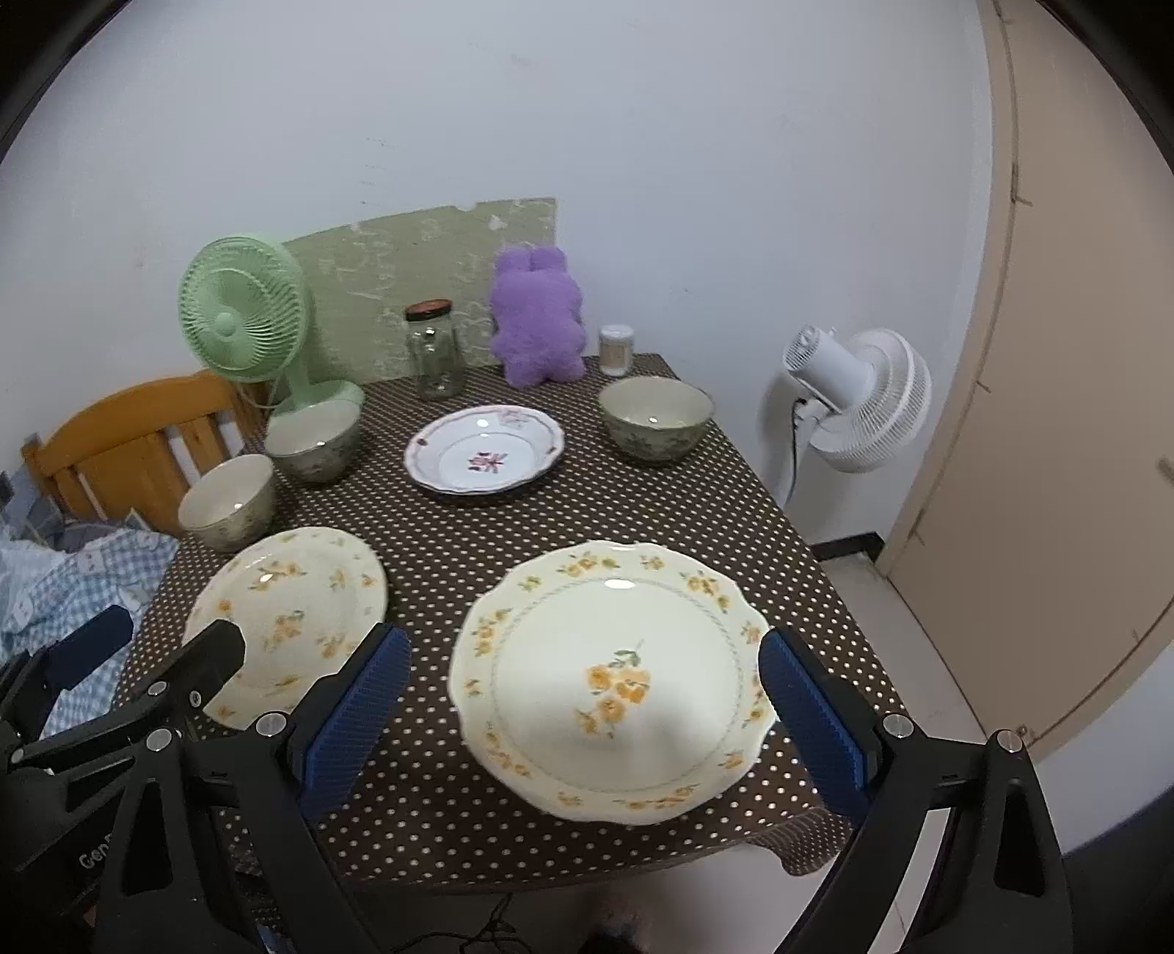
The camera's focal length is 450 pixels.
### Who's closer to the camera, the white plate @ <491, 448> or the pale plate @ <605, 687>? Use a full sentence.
Looking at the white plate @ <491, 448> and the pale plate @ <605, 687>, the camera sits closer to the pale plate.

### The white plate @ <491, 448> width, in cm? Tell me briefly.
The estimated width of the white plate @ <491, 448> is 17.3 cm.

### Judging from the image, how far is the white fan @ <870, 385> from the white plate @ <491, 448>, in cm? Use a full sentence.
Taking depth into account, the white fan @ <870, 385> and the white plate @ <491, 448> are 64.2 cm apart.

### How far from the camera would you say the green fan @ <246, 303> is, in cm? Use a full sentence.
The estimated depth of the green fan @ <246, 303> from the camera is 39.6 cm.

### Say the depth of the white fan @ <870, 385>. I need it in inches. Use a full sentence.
Measured from the camera, the white fan @ <870, 385> is 26.0 in away.

